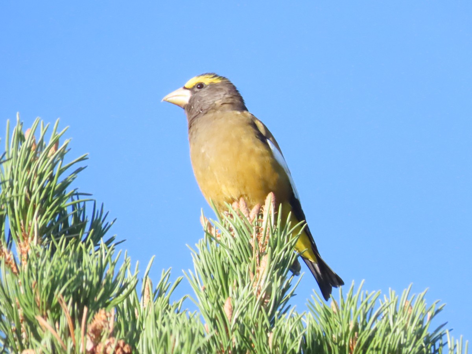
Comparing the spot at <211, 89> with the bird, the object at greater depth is the spot at <211, 89>.
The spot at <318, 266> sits 535 mm from the camera.
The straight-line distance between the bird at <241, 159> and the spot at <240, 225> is 181 mm.
